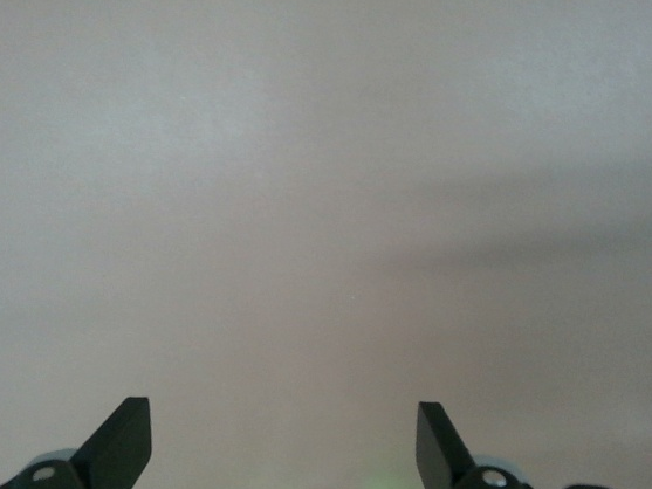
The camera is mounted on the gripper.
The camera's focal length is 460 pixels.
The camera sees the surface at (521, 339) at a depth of 64.2 cm.
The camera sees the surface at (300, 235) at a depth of 61.4 cm.
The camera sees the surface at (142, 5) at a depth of 55.6 cm.
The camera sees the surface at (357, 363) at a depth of 65.3 cm.
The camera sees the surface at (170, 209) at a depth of 60.8 cm.
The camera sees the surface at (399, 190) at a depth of 60.1 cm.
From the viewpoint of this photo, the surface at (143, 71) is 57.2 cm away.
